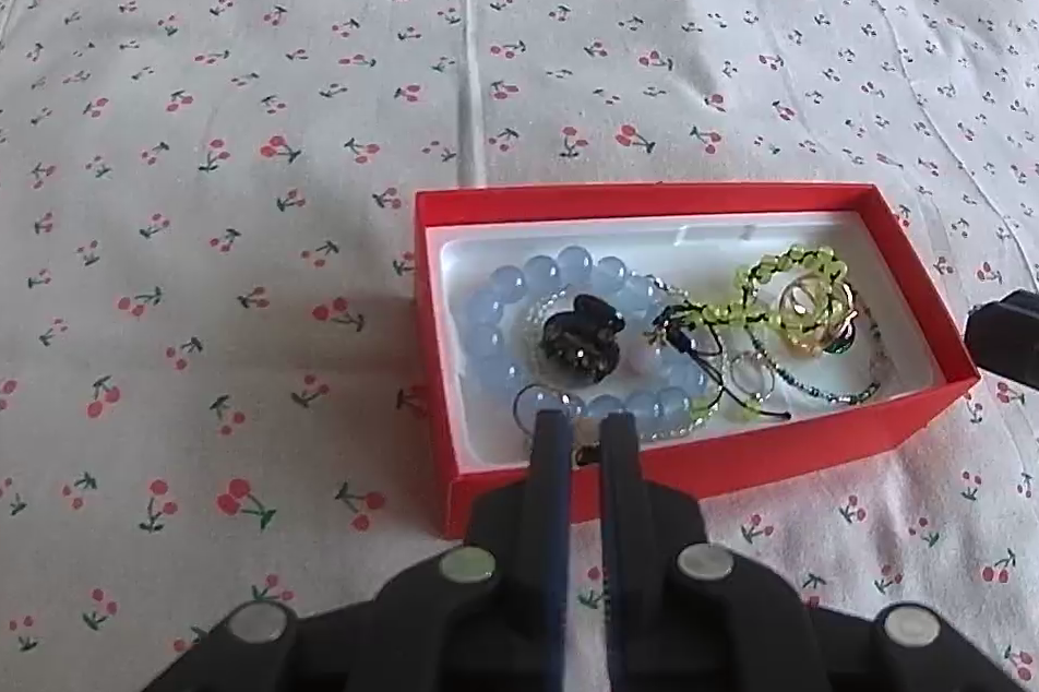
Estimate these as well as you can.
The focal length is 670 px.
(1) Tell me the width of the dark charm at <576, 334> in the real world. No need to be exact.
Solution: 2 centimeters
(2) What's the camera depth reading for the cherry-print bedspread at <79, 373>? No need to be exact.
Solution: 18 centimeters
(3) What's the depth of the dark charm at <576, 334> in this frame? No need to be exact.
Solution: 19 centimeters
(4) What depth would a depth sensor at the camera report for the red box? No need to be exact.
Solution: 19 centimeters
